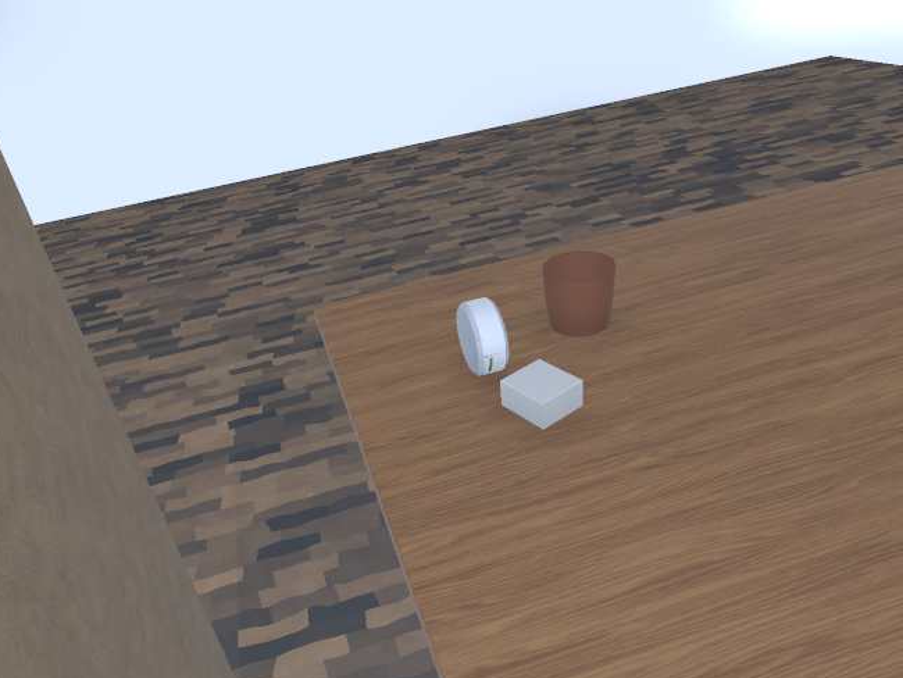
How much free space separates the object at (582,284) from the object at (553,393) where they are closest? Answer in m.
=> 0.102
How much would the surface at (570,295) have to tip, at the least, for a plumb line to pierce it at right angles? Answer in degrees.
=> 88
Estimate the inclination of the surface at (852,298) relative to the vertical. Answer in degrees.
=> 90
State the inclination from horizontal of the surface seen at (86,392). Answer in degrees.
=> 90
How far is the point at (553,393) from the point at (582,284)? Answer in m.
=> 0.169
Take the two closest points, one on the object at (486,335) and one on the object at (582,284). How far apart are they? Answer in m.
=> 0.083
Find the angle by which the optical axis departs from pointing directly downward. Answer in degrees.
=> 60
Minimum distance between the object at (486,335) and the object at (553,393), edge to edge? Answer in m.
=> 0.026
